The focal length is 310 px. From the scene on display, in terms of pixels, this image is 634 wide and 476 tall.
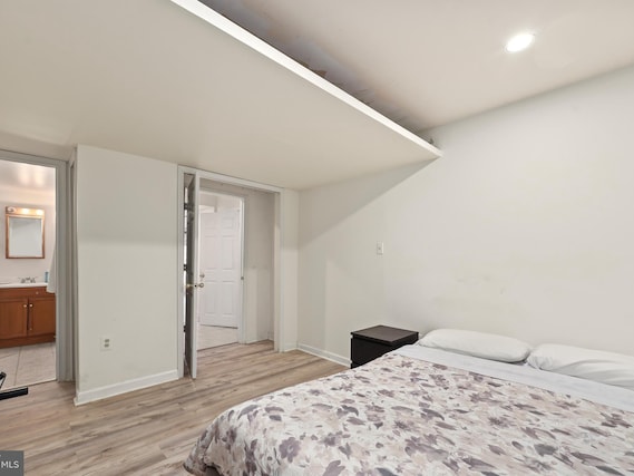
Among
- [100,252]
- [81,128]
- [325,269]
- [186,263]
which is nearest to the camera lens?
[81,128]

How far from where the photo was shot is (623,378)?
1721mm

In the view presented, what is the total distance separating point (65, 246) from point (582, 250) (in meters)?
4.31

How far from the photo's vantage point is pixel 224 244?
5.18 metres

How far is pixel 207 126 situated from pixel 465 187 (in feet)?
7.03

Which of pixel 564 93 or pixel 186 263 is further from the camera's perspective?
pixel 186 263

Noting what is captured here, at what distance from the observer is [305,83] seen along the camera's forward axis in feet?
5.46

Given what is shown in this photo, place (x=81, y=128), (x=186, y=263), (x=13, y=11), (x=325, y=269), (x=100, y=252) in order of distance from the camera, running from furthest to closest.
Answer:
(x=325, y=269)
(x=186, y=263)
(x=100, y=252)
(x=81, y=128)
(x=13, y=11)

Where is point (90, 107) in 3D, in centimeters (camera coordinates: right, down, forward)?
(-141, -81, 188)

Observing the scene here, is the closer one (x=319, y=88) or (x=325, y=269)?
(x=319, y=88)

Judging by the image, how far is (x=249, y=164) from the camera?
3.13 m

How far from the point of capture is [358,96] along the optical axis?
7.76 ft

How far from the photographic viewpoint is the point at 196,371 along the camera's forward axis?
3.19m

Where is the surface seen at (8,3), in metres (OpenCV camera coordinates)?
(-1.13, -0.86, 1.10)

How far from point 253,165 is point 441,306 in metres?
2.23

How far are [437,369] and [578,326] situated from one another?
1039mm

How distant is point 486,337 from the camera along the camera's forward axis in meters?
2.34

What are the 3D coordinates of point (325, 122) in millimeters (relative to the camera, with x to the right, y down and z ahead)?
(56, -798, 2165)

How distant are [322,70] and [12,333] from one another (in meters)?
4.95

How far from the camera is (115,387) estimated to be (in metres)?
2.68

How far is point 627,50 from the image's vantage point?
6.22ft

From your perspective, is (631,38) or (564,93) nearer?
(631,38)

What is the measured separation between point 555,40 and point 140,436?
138 inches
